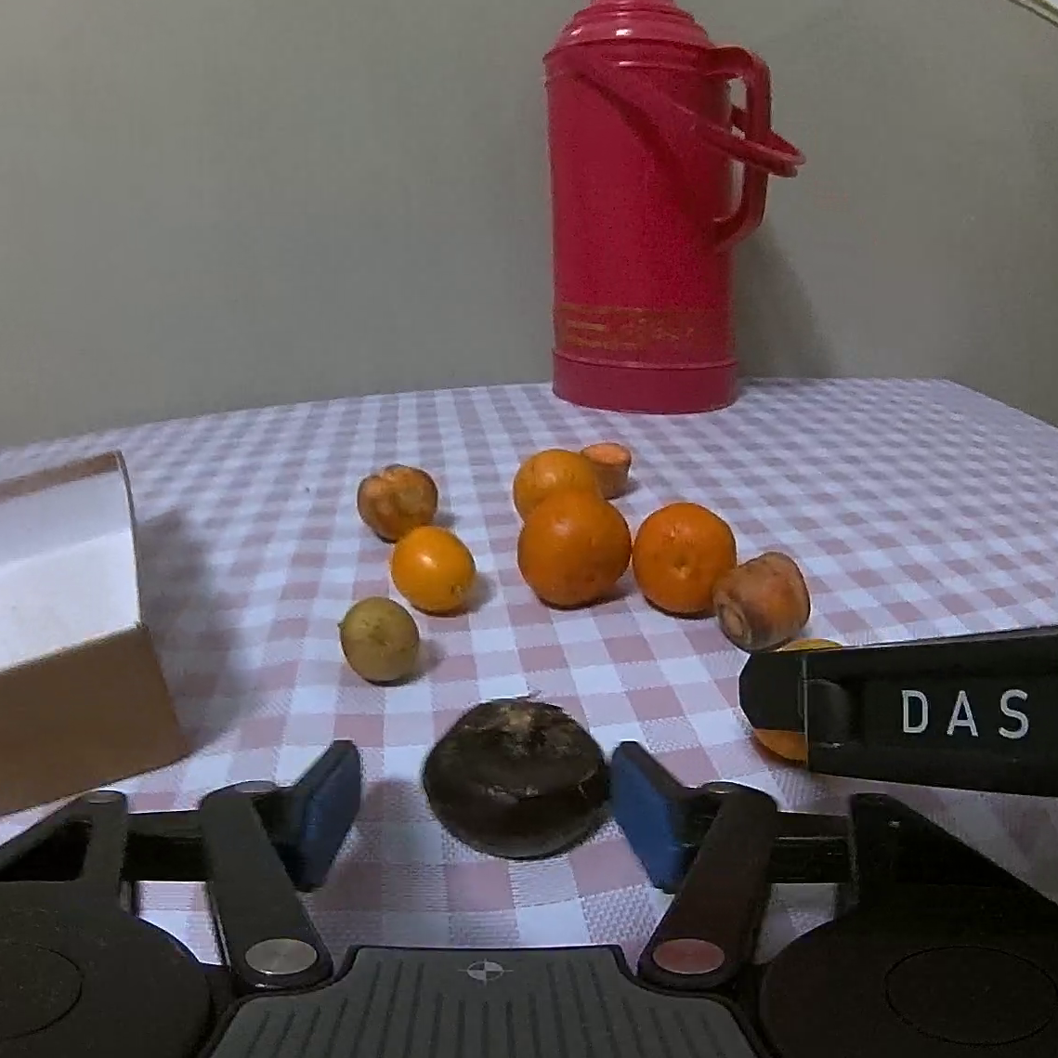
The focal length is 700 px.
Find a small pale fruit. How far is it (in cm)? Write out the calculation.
Location: (380, 633)
Edges: (379, 596), (379, 683)
Size in the image = 683 - 596 = 87 px
Physical size ~ 2.7 cm
Distance from the camera = focal length * physical size / size in the image = 700 * 2.7 / 87 = 21.7 cm
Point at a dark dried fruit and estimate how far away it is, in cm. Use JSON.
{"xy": [514, 779], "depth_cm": 14.7}
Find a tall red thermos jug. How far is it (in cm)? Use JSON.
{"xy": [648, 137], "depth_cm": 39.4}
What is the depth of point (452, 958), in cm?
6.2
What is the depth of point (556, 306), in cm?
52.0
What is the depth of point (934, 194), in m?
0.541
